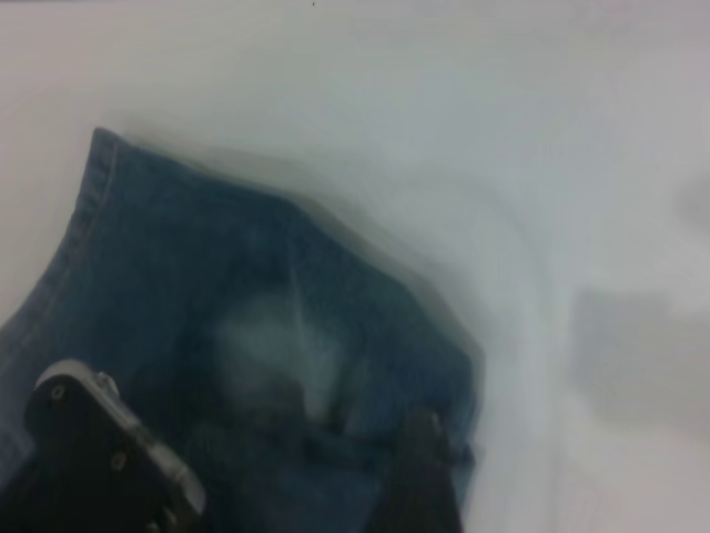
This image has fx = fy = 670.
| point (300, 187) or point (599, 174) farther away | point (300, 187) |
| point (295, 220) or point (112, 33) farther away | point (112, 33) |
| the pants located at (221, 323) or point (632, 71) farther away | pants located at (221, 323) |
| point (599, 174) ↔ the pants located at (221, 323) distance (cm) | 20 |
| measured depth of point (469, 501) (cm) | 32 |
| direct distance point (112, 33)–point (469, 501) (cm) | 33 |
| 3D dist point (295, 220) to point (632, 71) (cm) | 17 |
